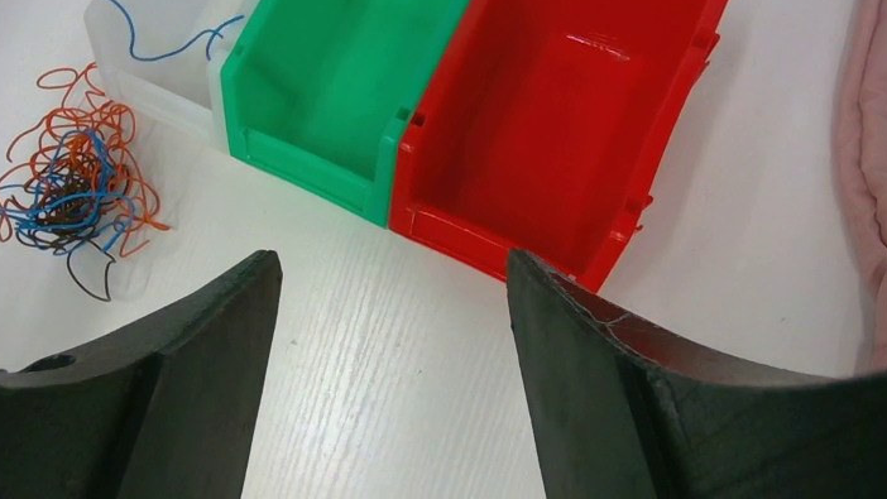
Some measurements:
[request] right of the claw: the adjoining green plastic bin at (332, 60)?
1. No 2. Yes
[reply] 1.
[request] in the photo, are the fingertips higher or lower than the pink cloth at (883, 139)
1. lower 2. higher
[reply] 1.
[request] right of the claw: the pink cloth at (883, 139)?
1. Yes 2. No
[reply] 1.
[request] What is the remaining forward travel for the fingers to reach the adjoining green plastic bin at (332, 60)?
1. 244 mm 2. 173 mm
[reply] 1.
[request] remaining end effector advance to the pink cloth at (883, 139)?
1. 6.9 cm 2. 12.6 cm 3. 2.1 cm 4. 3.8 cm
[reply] 2.
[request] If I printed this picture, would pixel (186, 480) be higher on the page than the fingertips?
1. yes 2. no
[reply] 2.
